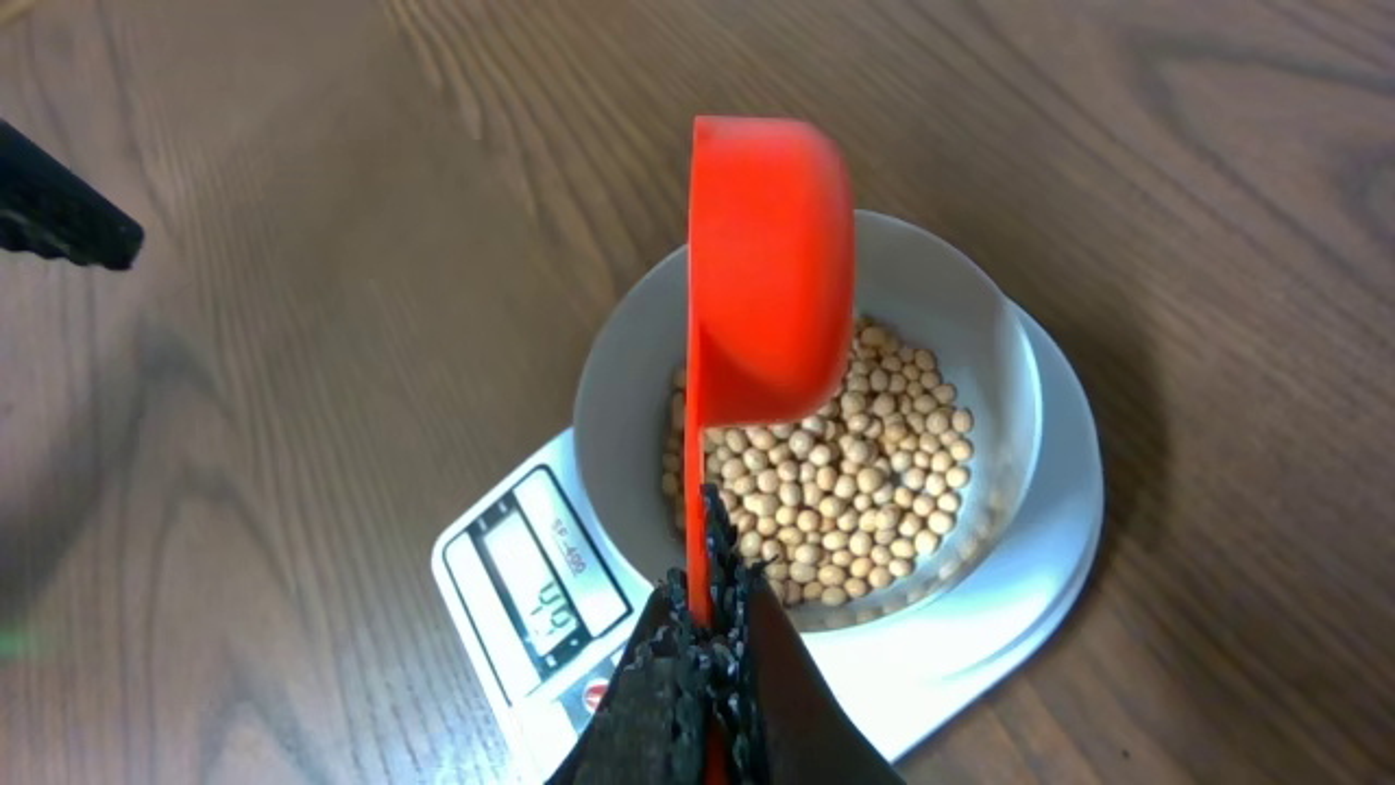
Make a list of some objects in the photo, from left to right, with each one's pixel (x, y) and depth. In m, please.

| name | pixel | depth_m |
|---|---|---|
| white kitchen scale | [543, 605] | 0.248 |
| gray bowl | [910, 280] | 0.200 |

